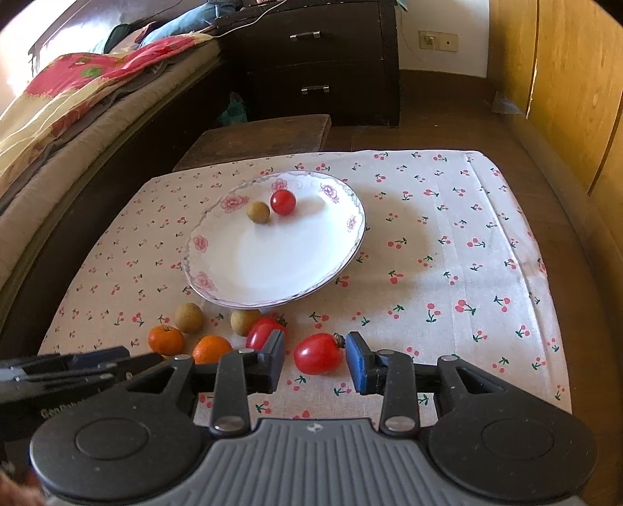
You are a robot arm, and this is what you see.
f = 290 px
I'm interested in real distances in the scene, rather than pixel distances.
The vector from the spot at <423, 203> to the spot at <155, 373> has a length of 306 millimeters.
The range from the camera to the spot at <492, 251> is 246 millimeters.
The camera depth at the spot at <321, 399> is 202 millimeters.
Out of the spot at <85, 153> and the spot at <407, 234>, the one further from the camera is the spot at <85, 153>.
Comparing the spot at <155, 373> with the spot at <405, 102>, the object at greater depth is the spot at <405, 102>.
By my estimate, the spot at <423, 203> is 305 millimeters from the camera.
